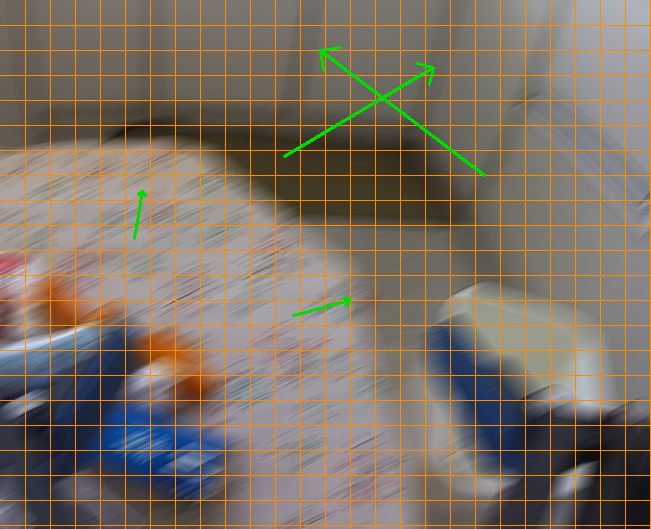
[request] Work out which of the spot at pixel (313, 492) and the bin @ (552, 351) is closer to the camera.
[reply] the spot at pixel (313, 492)
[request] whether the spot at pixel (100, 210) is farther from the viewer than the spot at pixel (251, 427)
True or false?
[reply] true
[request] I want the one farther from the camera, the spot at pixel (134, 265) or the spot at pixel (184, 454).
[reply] the spot at pixel (134, 265)
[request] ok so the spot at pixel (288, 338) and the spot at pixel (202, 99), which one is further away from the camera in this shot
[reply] the spot at pixel (202, 99)
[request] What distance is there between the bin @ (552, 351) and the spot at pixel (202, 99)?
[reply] 96.9 cm
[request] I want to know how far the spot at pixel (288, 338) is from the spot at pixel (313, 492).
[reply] 13.0 cm
